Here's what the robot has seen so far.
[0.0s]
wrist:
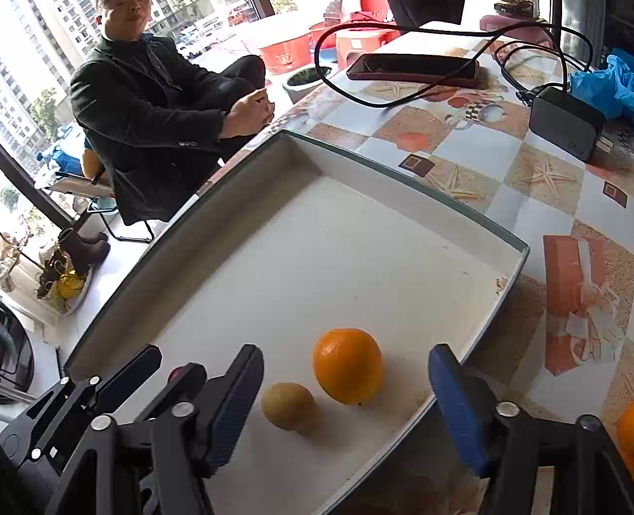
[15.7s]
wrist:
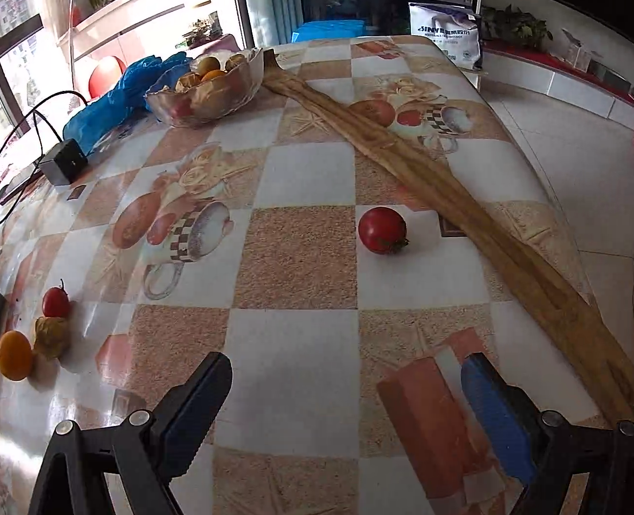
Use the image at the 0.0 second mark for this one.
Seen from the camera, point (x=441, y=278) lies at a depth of 16 cm.
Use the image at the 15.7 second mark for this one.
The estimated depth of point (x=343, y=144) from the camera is 21 cm.
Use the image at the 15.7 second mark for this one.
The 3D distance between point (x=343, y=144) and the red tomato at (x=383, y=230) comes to 10 cm.
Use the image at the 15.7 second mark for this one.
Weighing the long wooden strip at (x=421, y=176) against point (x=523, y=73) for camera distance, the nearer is the long wooden strip at (x=421, y=176).
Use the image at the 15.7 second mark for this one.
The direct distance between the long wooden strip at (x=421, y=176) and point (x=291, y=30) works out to 144 cm.
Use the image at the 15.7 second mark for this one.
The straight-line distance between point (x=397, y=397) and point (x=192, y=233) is 14 cm.
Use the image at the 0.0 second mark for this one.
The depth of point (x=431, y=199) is 16 cm.
